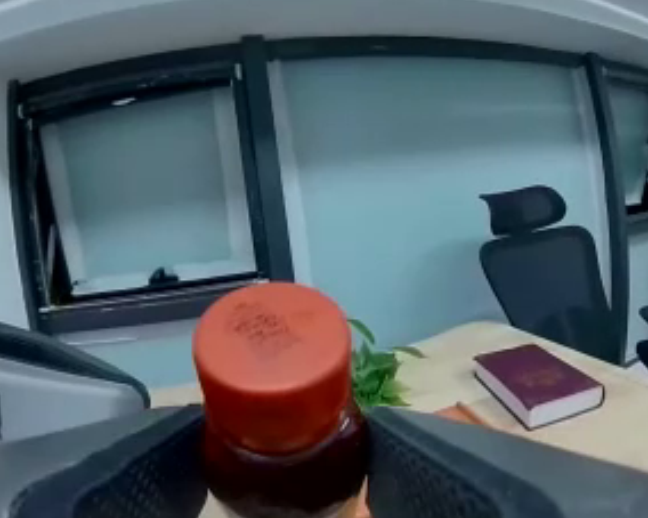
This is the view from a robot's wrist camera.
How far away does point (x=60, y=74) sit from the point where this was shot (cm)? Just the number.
95.6
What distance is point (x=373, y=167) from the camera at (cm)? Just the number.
130.3
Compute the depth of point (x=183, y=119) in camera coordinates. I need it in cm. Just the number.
119.1
